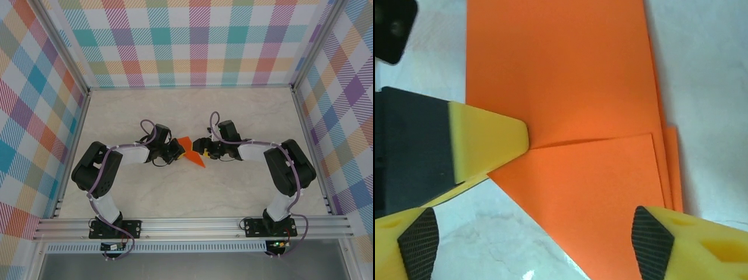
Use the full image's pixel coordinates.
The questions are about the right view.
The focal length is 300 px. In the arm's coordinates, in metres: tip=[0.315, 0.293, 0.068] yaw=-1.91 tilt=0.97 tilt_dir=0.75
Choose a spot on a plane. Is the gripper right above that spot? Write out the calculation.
Plane: pixel (556, 72)
Going straight down, the gripper lands at: (628, 189)
Offset right in the image ≈ -0.039 m
Offset up in the image ≈ 0.050 m
Image right, in the arm's axes = (cos(yaw), sin(yaw)) = (cos(-1.91), sin(-1.91)) = (-0.333, -0.943)
Image up, in the arm's axes = (-sin(yaw), cos(yaw)) = (0.943, -0.333)
Move = offset right × image right + offset up × image up = -0.039 × (-0.333, -0.943) + 0.050 × (0.943, -0.333) = (0.060, 0.020) m
New position = tip + move = (0.315, 0.293) + (0.060, 0.020) = (0.375, 0.313) m
Length of the move = √(0.060² + 0.020²) = 0.063 m
Lined up (within 0.02 m)? 0.063 ≥ 0.02, so no
